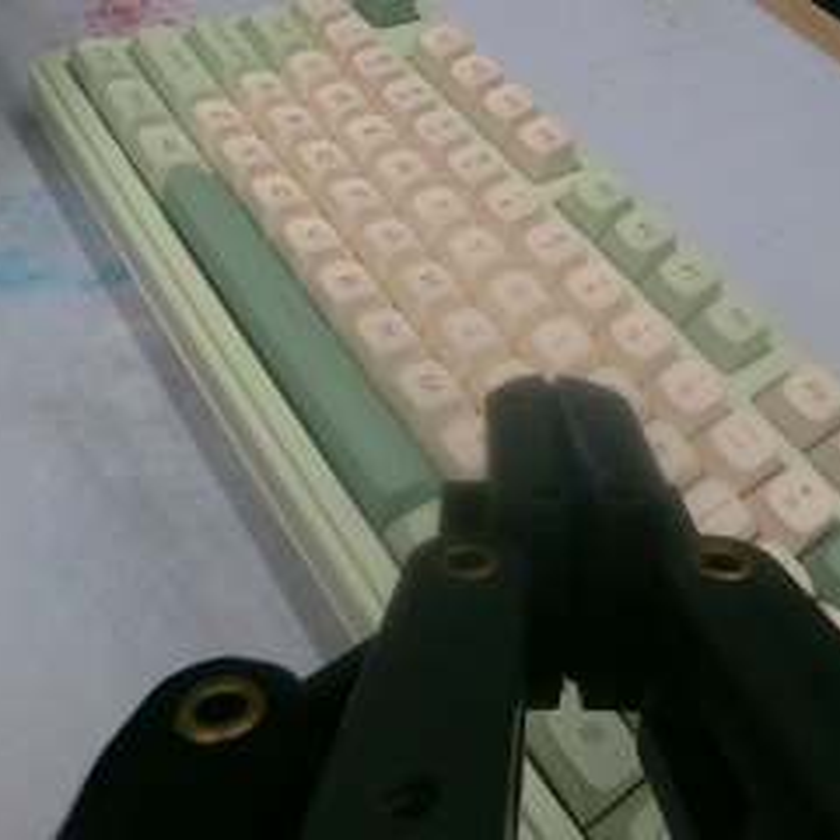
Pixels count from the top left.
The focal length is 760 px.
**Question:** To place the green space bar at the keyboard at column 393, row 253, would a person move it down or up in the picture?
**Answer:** up

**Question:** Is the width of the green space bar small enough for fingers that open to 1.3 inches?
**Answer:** yes

